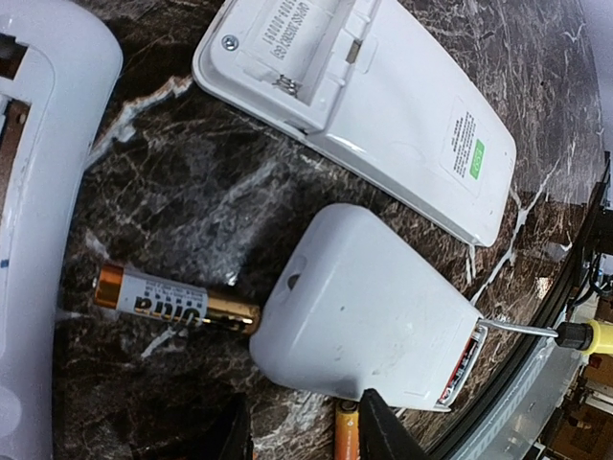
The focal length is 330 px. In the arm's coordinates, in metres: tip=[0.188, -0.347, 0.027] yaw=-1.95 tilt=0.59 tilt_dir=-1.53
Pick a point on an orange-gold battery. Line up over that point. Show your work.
Orange-gold battery: at (124, 289)
Going straight down, the gripper lands at: (284, 383)
Gap right in the image ≈ -0.045 m
Gap up in the image ≈ 0.047 m
Image right, in the arm's axes = (cos(yaw), sin(yaw)) = (cos(-1.95), sin(-1.95)) = (-0.370, -0.929)
Image up, in the arm's axes = (-sin(yaw), cos(yaw)) = (0.929, -0.370)
Move = gap right × image right + gap up × image up = -0.045 × (-0.370, -0.929) + 0.047 × (0.929, -0.370) = (0.060, 0.024) m
New position = tip + move = (0.188, -0.347) + (0.060, 0.024) = (0.248, -0.323) m
Length of the move = √(0.060² + 0.024²) = 0.065 m
Already lined up (within 0.02 m)? 0.065 ≥ 0.02, so no
